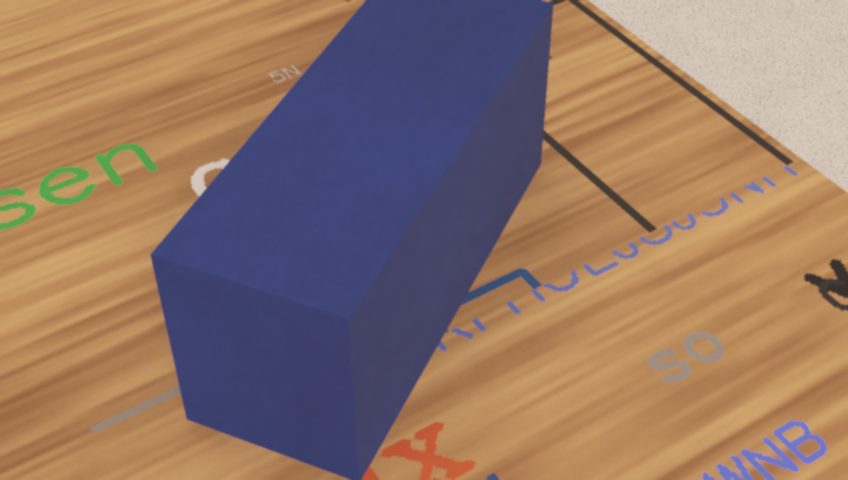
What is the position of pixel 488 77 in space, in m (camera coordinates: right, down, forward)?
(0.015, -0.038, 0.293)

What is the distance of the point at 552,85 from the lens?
37.9 cm

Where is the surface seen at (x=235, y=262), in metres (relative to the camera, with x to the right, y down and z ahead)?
(-0.038, 0.004, 0.249)

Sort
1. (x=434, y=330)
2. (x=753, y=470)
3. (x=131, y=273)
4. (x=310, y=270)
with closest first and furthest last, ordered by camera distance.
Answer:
(x=310, y=270) < (x=753, y=470) < (x=434, y=330) < (x=131, y=273)

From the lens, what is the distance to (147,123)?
1.203 ft

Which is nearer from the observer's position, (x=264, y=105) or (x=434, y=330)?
(x=434, y=330)

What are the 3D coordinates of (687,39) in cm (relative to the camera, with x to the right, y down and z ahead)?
(39.5, -30.1, 186.7)

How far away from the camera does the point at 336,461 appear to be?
0.273 metres

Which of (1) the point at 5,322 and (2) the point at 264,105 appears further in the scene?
(2) the point at 264,105

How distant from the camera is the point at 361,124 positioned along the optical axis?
28.0 centimetres

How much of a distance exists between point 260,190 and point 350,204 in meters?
0.020

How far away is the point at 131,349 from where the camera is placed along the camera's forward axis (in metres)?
0.303

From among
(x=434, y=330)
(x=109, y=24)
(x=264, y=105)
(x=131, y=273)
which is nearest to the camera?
(x=434, y=330)

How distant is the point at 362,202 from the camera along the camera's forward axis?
0.261m

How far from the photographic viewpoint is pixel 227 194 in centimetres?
26.3

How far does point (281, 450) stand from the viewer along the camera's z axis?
27.9cm

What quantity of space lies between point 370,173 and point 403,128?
0.055 feet

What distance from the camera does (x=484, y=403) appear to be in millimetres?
290

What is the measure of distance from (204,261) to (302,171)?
0.033m

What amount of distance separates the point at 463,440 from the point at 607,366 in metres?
0.041

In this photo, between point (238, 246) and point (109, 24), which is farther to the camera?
point (109, 24)

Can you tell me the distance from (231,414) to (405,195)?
0.210 feet
